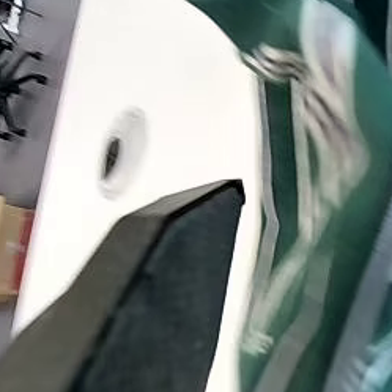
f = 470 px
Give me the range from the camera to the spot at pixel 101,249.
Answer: 0.076 meters
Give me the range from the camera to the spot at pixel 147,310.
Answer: 0.067 meters
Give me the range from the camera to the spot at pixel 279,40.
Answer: 0.117 meters
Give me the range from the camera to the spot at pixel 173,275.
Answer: 0.073 meters
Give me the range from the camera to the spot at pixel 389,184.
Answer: 0.087 meters
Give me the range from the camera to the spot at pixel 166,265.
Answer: 0.071 meters
